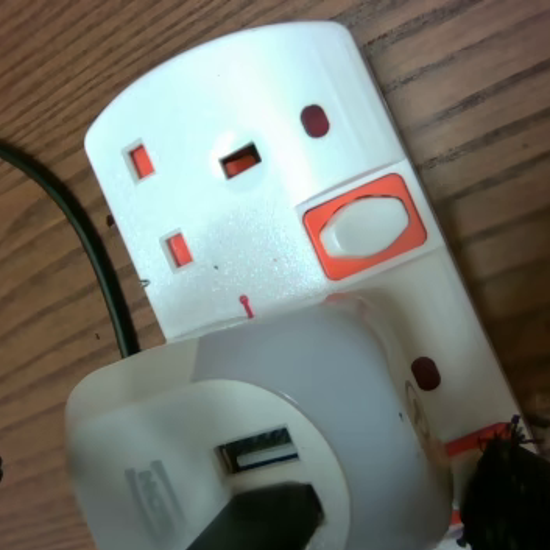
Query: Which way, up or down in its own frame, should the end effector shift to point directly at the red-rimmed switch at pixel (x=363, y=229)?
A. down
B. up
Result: B
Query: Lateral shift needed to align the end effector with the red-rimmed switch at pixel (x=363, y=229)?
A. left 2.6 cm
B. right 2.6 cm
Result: B
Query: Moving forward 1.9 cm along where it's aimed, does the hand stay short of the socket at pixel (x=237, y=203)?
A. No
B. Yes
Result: B
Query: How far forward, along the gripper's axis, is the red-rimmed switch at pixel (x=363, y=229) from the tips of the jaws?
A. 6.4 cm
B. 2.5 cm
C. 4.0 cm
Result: B
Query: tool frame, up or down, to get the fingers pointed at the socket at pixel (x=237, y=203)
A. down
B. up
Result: B
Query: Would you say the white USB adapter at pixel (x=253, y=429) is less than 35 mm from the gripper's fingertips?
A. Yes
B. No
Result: A
